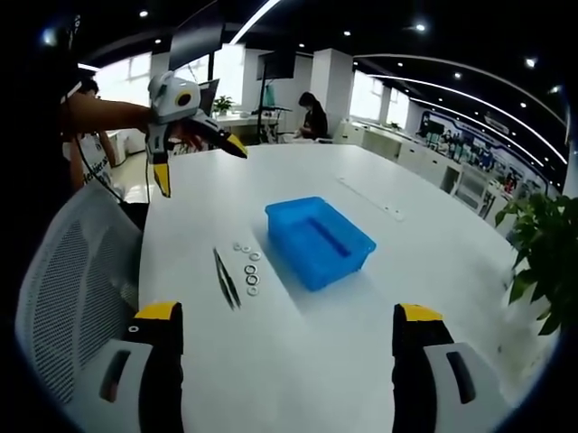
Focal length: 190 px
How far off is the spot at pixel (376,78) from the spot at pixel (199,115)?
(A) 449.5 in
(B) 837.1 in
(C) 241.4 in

C

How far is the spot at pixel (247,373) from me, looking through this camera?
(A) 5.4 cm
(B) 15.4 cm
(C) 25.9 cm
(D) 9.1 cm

B

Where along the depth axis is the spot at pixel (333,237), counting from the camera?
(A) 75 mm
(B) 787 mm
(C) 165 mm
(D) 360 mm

D

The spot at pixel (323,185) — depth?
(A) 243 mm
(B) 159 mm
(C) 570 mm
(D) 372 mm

C

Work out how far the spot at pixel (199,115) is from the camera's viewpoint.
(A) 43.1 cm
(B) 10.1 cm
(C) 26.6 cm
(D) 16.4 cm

C

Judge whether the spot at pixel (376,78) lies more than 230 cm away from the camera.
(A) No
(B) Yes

B

